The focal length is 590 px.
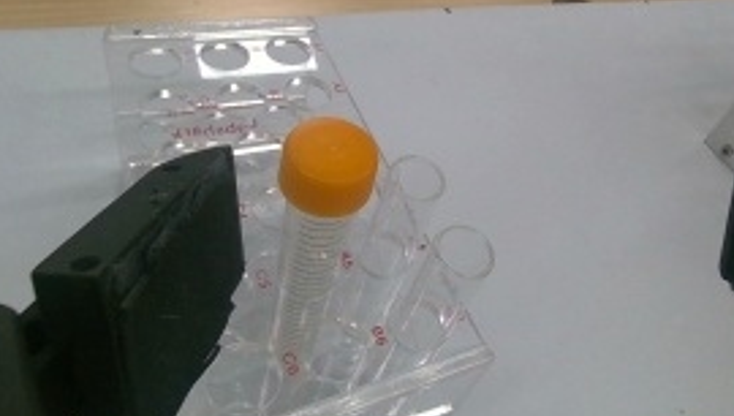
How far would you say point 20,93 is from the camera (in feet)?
0.928

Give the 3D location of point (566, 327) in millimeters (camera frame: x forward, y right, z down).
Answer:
(255, 88, 52)

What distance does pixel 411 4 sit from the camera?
433mm

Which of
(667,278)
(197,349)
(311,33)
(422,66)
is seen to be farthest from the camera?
(422,66)

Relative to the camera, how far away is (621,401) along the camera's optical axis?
0.779 ft

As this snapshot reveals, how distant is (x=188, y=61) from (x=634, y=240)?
8.98 inches

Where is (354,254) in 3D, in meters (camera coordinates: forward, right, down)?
(0.174, -0.003, 0.013)

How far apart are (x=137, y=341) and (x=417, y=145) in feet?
0.820

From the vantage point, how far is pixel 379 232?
0.597ft

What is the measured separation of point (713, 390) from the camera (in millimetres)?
248

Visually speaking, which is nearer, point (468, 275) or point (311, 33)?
point (468, 275)

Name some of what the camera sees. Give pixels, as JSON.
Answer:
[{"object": "clear acrylic rack", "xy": [254, 99]}]

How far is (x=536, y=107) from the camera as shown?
1.145 feet

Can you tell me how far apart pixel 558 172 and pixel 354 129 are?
8.49 inches

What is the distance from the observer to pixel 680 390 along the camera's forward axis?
245 millimetres

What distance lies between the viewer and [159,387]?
0.245 feet

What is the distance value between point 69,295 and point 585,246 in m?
0.262

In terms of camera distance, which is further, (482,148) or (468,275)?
(482,148)
